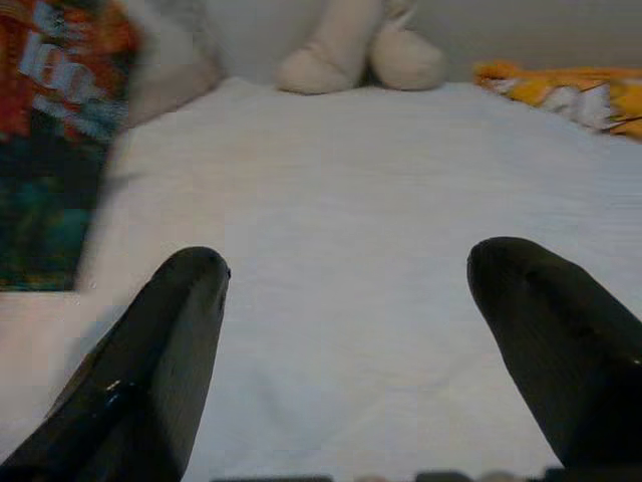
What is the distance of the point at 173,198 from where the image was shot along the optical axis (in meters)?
0.51

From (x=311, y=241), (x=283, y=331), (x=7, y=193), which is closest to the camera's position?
(x=7, y=193)

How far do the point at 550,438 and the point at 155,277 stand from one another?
0.274 ft

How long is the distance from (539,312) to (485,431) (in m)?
0.22

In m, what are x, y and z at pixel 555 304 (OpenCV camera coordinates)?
(0.042, 0.012, 0.071)

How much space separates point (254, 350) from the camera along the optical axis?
304mm

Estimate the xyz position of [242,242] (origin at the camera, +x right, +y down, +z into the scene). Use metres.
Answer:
(-0.084, 0.008, 0.428)

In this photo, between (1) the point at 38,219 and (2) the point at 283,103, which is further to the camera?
(2) the point at 283,103

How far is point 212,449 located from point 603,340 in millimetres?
248

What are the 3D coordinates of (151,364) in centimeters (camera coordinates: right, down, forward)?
(-2.6, 2.0, 6.1)

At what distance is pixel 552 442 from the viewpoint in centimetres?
7.5

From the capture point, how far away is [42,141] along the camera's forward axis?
0.784 ft

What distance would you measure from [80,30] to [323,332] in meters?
0.26

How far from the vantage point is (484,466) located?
23.8 centimetres

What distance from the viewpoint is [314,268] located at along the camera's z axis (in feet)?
1.29

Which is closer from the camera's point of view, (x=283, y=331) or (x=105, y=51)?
(x=105, y=51)

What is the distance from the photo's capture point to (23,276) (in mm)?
245

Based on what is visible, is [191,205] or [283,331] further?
[191,205]

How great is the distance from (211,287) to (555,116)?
952mm

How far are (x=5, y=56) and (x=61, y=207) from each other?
8.7 cm

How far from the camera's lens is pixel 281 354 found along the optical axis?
0.30 meters

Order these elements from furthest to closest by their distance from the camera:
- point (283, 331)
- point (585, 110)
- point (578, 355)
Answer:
point (585, 110) → point (283, 331) → point (578, 355)

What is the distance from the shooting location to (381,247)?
427 mm
